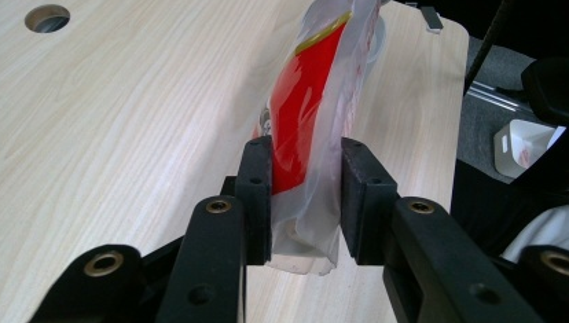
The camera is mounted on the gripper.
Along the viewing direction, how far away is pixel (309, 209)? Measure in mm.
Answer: 96
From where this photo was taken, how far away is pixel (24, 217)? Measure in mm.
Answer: 263
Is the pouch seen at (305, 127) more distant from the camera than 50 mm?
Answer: yes
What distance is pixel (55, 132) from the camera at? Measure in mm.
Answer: 301
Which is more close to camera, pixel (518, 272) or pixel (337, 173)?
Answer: pixel (518, 272)
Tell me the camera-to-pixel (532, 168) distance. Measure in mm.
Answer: 451
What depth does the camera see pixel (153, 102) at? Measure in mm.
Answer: 328
